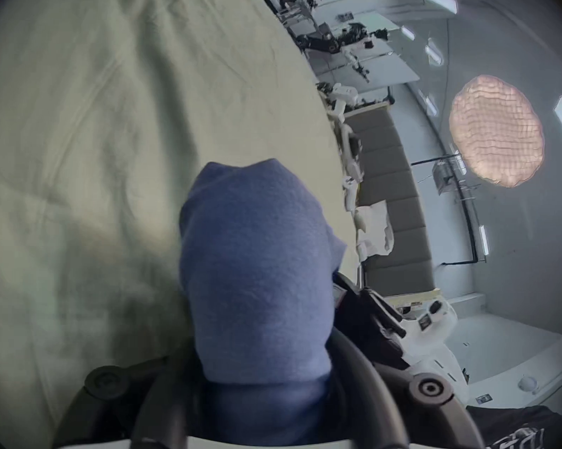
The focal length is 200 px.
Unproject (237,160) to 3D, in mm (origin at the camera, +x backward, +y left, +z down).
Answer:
(-146, 34, -49)

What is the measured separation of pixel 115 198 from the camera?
0.206 feet

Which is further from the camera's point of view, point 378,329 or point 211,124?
point 378,329

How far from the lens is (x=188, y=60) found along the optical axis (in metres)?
0.105

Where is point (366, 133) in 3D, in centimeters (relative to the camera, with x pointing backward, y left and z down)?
(-106.9, -52.2, -55.2)

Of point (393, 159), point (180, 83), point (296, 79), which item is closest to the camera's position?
point (180, 83)

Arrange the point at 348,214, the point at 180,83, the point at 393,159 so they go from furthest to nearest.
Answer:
the point at 393,159 → the point at 348,214 → the point at 180,83

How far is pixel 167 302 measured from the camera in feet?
0.254

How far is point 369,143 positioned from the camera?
41.31 inches

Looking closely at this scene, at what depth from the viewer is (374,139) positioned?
103.8 centimetres

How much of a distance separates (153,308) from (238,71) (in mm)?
221

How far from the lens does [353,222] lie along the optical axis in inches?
30.03

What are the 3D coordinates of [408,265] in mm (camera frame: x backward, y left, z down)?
(-820, -607, 196)

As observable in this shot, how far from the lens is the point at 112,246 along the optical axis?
0.060m

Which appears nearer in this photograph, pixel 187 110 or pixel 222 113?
pixel 187 110

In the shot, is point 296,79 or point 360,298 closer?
point 360,298

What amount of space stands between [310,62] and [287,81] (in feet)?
12.992

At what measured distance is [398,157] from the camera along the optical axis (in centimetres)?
94.9

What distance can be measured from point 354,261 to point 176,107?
0.637 metres

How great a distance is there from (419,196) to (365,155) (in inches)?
15.20

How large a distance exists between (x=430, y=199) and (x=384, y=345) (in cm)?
615.2

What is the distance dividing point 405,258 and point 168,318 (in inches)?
39.56

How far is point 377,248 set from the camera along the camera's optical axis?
81.6 cm
